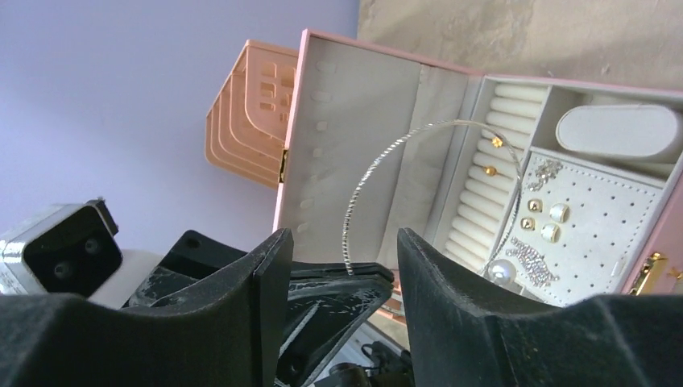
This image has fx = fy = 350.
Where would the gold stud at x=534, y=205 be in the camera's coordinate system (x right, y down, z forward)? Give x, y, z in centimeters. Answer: (15.1, 0.5, 28.1)
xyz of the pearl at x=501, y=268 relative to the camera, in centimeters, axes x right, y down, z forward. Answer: (13.5, 6.0, 30.6)
